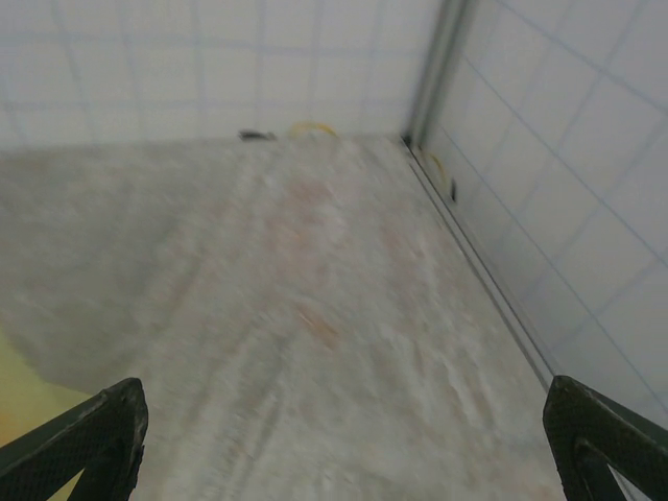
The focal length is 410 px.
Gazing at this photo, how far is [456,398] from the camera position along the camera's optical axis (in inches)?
13.22

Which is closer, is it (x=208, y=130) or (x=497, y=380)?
(x=497, y=380)

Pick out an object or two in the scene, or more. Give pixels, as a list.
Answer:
- bag (26,402)

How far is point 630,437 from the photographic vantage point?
0.07 meters

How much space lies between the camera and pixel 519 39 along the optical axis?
1.418 feet

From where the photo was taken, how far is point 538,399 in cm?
34.5

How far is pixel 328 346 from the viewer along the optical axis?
13.90 inches

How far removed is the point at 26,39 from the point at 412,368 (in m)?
0.51

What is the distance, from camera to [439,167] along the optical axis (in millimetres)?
609

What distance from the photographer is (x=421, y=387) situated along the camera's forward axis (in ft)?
1.11

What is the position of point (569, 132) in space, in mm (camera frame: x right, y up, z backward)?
(222, 114, -387)

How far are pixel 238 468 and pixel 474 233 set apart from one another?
1.312 feet

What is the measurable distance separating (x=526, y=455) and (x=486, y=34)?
1.463 feet

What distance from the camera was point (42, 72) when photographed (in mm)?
445

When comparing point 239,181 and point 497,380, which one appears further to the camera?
point 239,181

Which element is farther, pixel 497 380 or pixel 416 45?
pixel 416 45

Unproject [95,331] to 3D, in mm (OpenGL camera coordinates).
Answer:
(-199, -66, -333)

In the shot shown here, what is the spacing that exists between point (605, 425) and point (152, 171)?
1.626 feet
